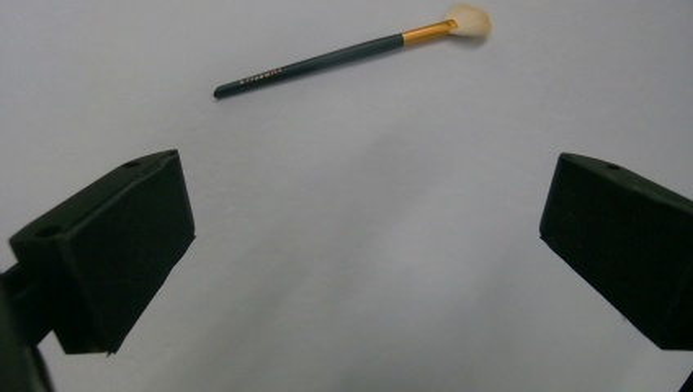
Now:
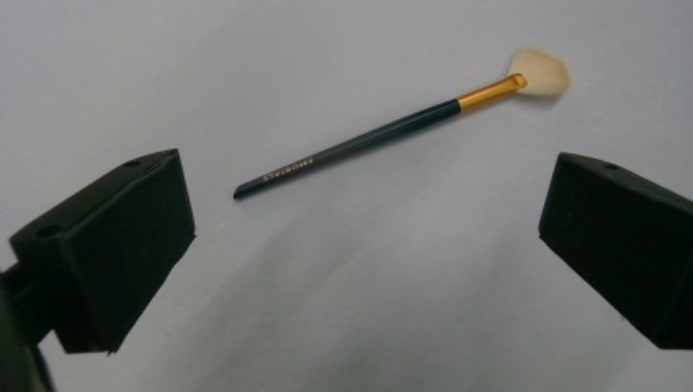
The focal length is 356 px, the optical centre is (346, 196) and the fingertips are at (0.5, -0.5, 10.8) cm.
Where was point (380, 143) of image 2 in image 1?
[338, 63]
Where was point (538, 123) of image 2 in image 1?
[468, 59]
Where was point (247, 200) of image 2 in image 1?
[226, 99]
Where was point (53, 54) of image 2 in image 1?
out of view
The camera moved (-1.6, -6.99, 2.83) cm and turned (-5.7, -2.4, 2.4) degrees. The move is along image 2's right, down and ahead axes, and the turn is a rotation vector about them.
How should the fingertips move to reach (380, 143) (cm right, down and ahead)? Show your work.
Same point in image 1: (338, 63)
Lens distortion: small
Corrected for the turn = (338, 63) rotated by (5.7, 2.4, -2.4) degrees = (346, 21)
Shift in y = 21 - 143 = -122 px
Pixels from centre = 21 - 196 = -175 px
Depth = (focal length · move down - pixels from centre · move ahead) / shift = (356 · (-6.99) - (-175) · 2.83) / (-122) = (-2488.44 - (-495.25)) / (-122) = -1993.19 / (-122) = 16.3 cm
Right of the camera = (x - centre x) · depth / focal length = (380 - 346) · 16.3 / 356 = 1.6 cm
Down from the camera = (y - centre y) · depth / focal length = (143 - 196) · 16.3 / 356 = -2.4 cm
From the fingertips = (right, down, depth) - fingertips = (1.6, -2.4, 16.3) - (0.5, -0.5, 10.8) = (1.1, -1.9, 5.5) cm
Between the fingers? no
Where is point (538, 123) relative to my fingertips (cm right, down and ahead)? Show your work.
Same point in image 1: (468, 59)
Lens distortion: small
Corrected for the turn = (468, 59) rotated by (5.7, 2.4, -2.4) degrees = (484, 8)
Shift in y = 8 - 123 = -115 px
Pixels from centre = 8 - 196 = -188 px
Depth = (focal length · move down - pixels from centre · move ahead) / shift = (356 · (-6.99) - (-188) · 2.83) / (-115) = (-2488.44 - (-532.04)) / (-115) = -1956.4 / (-115) = 17.0 cm
Right of the camera = (x - centre x) · depth / focal length = (538 - 346) · 17.0 / 356 = 9.2 cm
Down from the camera = (y - centre y) · depth / focal length = (123 - 196) · 17.0 / 356 = -3.5 cm
From the fingertips = (right, down, depth) - fingertips = (9.2, -3.5, 17.0) - (0.5, -0.5, 10.8) = (8.7, -3.0, 6.2) cm
Between the fingers? no
